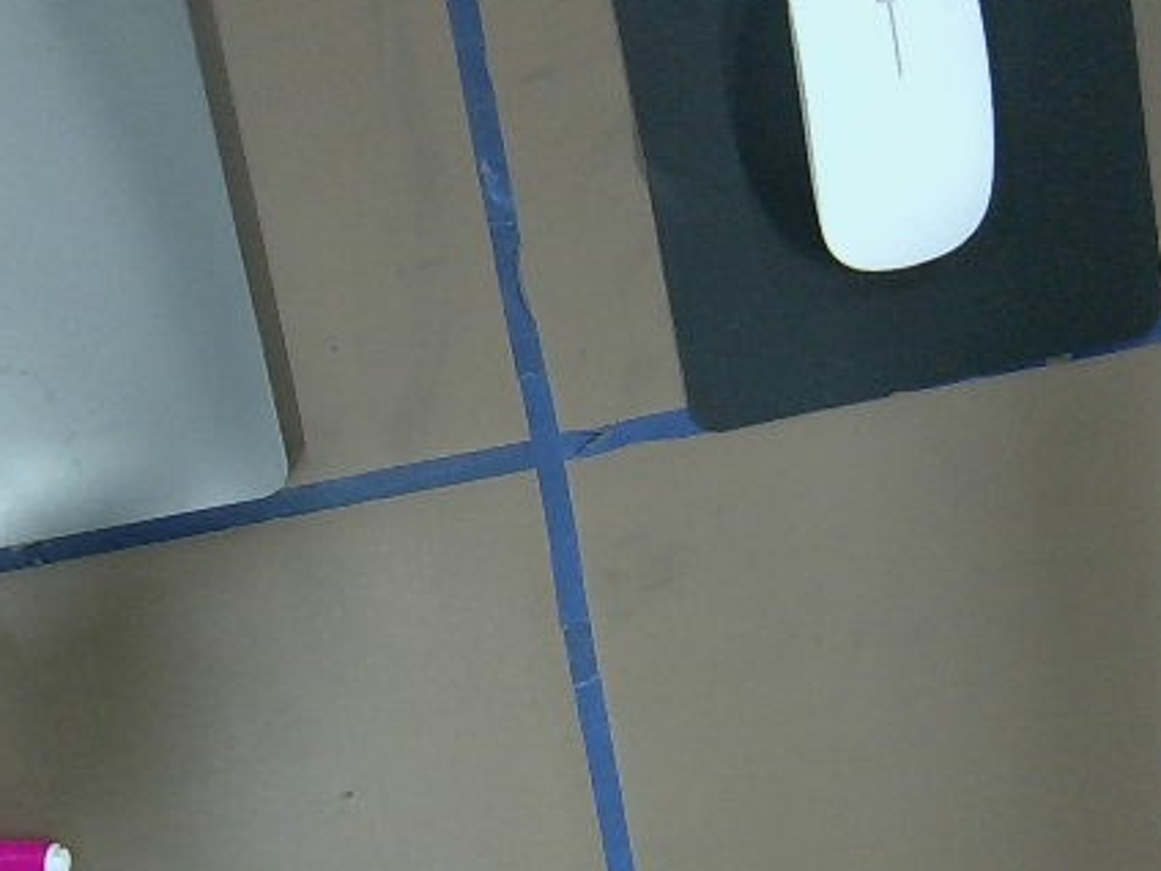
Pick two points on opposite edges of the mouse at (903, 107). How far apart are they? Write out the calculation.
Physical span: about 6.0 cm
Opposite edges: (804, 120), (992, 96)
Apparent span = sqrt((992 - 804)^2 + (120 - 96)^2) = 190 px
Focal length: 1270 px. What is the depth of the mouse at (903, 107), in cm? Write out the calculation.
Distance = focal length * physical span / apparent span = 1270 * 6.0 / 190 = 40.1 cm
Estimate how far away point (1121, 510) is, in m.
0.448
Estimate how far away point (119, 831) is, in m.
0.469
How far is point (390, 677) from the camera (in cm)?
45.7
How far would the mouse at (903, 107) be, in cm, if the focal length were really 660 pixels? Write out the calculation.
Distance = focal length * physical span / apparent span = 660 * 6.0 / 190 = 20.8 cm
